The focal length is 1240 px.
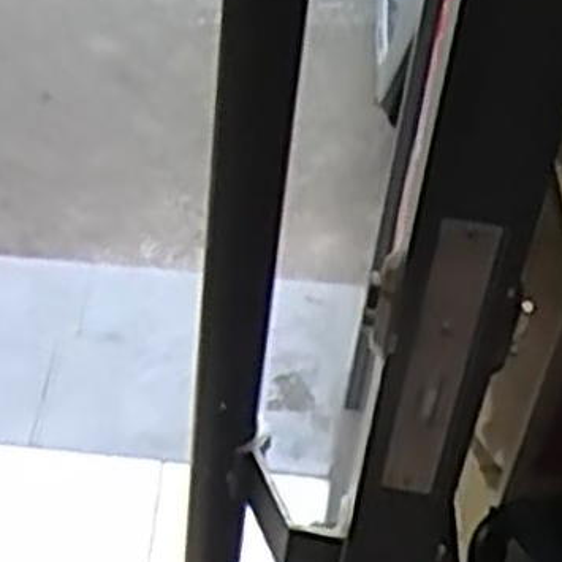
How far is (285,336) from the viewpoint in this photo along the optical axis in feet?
7.19

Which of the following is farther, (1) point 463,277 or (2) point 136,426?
(2) point 136,426

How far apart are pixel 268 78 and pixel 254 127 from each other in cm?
2.6

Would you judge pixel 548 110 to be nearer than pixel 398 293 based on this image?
Yes

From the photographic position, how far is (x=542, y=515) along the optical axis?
32.55 inches

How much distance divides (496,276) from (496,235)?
22mm

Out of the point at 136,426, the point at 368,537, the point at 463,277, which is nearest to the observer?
the point at 463,277

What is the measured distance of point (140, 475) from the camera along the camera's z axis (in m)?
1.74

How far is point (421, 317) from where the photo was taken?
1.745 ft

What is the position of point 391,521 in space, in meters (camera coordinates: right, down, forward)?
(0.056, 0.121, 0.625)

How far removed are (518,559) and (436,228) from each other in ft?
1.36

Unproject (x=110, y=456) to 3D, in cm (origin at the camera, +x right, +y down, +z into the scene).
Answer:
(-24.5, 25.2, 176.5)

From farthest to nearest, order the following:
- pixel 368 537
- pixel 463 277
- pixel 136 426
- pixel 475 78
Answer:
pixel 136 426 → pixel 368 537 → pixel 463 277 → pixel 475 78

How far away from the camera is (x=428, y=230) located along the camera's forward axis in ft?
1.65

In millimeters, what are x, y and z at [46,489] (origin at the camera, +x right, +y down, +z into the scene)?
(-324, 289, 1686)

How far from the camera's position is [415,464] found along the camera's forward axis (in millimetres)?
589

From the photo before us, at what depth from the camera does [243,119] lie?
0.58 metres

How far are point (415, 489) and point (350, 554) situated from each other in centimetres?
6.8

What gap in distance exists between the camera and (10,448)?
173.0cm

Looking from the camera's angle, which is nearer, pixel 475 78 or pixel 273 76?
pixel 475 78

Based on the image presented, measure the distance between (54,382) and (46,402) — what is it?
4.2cm

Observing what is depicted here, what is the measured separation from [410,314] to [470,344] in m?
0.03

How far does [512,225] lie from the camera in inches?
19.68
